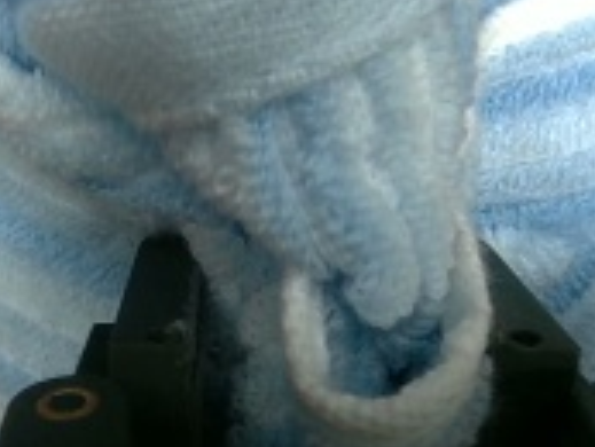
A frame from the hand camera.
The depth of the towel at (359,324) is 8.1 cm.
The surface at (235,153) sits 7.6 cm from the camera.
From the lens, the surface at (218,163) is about 7.7 cm away.
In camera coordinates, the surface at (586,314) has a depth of 10.2 cm.
